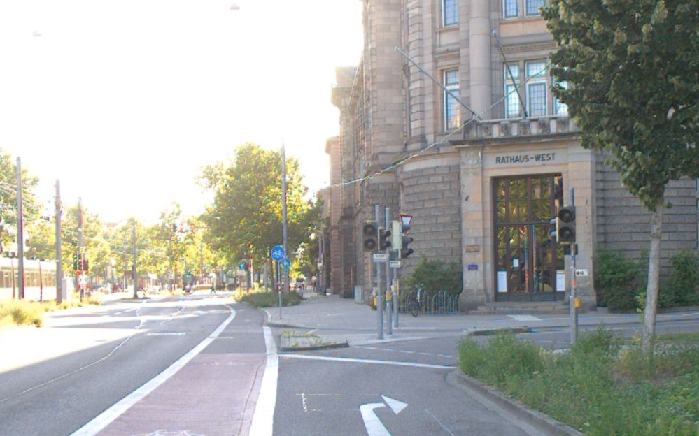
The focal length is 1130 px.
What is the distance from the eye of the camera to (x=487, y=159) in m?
47.4

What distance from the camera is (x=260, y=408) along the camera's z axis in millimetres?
14565

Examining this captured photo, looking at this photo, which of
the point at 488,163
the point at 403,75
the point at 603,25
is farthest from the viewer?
the point at 403,75

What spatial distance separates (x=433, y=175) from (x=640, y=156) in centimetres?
3430

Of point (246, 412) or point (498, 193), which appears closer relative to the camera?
point (246, 412)

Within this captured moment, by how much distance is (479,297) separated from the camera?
47032 millimetres

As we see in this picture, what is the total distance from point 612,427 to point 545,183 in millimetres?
46911

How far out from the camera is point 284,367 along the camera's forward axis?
21.9m

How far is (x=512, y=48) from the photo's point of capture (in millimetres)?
49027

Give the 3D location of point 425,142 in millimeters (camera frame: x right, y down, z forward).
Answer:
(3441, -3267, 51030)

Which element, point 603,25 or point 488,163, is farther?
point 488,163

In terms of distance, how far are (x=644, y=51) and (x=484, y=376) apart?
5.16 metres

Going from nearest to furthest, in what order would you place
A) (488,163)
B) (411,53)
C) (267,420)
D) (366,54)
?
(267,420)
(488,163)
(411,53)
(366,54)

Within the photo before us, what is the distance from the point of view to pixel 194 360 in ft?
78.7

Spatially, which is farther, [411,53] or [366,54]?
[366,54]

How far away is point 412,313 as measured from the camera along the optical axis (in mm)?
47308

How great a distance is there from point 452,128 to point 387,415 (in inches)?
1719

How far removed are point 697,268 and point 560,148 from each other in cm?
723

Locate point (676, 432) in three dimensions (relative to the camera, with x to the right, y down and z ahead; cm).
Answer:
(274, 171, 930)

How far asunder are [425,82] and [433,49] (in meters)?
1.45

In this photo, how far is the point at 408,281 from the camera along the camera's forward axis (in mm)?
48490

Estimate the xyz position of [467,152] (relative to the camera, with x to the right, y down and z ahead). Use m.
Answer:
(4.94, -2.63, 47.54)

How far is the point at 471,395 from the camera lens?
1616 centimetres
